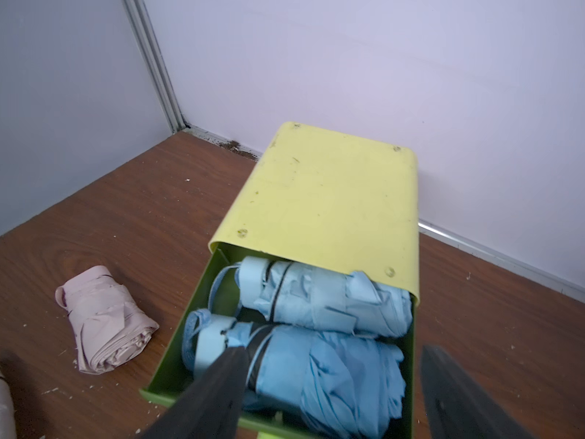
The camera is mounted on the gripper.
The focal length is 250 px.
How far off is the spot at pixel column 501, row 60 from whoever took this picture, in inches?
approximately 12.2 inches

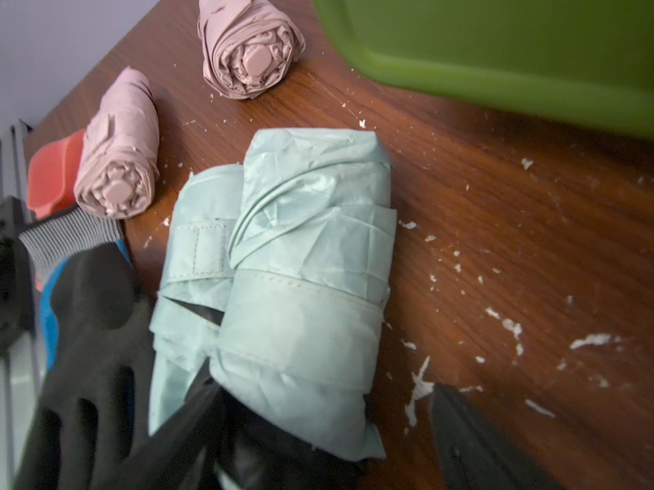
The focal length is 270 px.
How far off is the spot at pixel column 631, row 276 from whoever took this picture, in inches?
approximately 4.6 inches

